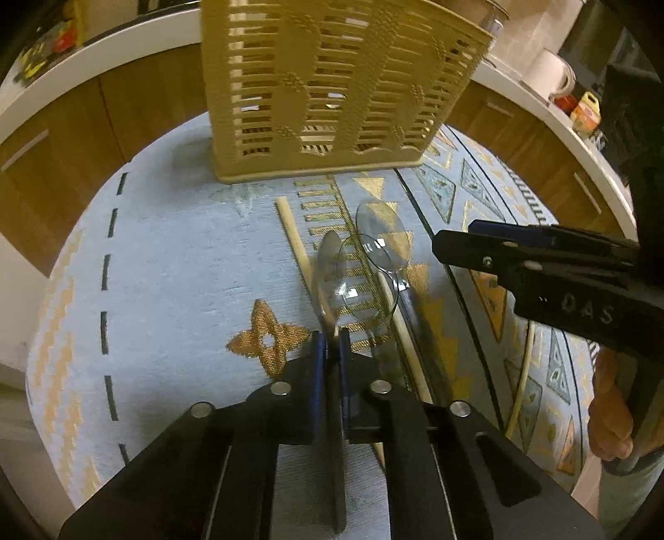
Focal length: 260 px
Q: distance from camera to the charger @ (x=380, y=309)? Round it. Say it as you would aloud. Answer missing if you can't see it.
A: missing
Q: Point to the slatted beige caddy. Answer missing if you can't see it.
A: (x=332, y=92)
